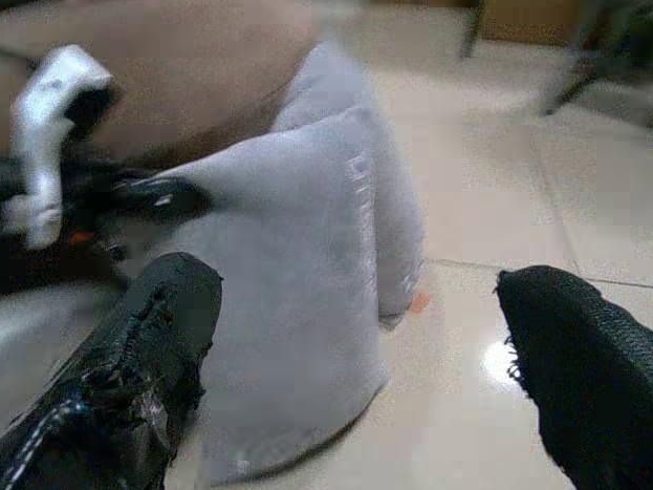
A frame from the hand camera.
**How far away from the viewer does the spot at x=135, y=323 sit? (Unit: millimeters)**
70

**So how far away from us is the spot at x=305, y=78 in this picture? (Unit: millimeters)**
512

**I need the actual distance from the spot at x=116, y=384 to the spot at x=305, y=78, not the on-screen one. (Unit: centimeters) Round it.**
50

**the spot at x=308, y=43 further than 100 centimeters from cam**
No.

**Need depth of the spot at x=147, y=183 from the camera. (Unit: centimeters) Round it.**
34

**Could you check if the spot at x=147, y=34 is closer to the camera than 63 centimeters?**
Yes.

